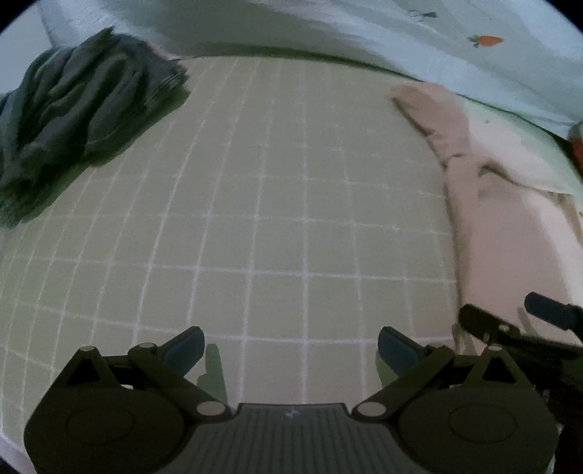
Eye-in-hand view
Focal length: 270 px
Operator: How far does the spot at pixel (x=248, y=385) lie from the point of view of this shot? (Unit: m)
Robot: 0.152m.
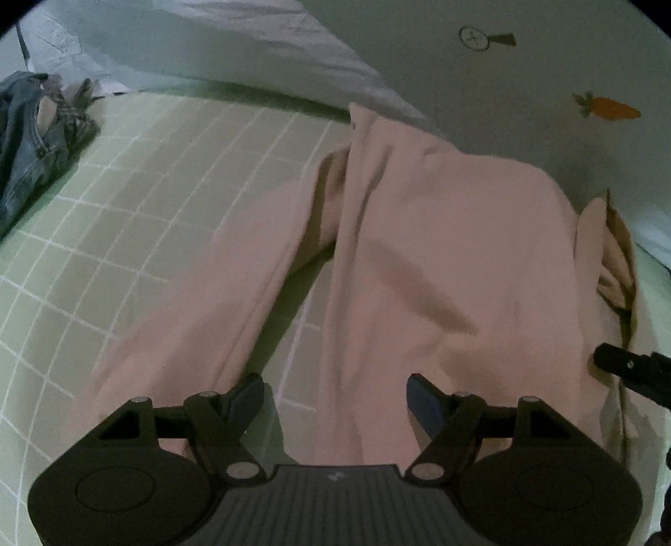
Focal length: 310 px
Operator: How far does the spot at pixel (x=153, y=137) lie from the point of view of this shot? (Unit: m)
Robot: 0.239m.
